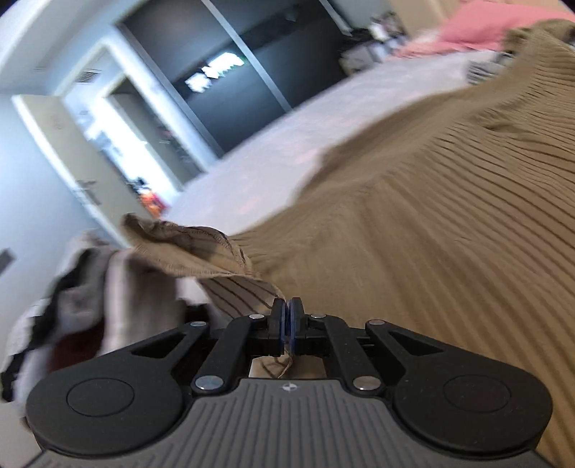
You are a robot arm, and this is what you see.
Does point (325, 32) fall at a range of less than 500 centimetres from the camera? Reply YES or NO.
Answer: YES
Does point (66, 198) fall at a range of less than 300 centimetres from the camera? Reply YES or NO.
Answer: YES
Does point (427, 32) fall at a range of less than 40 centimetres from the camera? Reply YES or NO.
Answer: NO
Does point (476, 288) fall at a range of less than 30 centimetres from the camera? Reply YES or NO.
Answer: YES
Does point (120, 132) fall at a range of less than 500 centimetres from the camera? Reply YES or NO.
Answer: YES
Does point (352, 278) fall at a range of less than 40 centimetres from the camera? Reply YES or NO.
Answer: YES
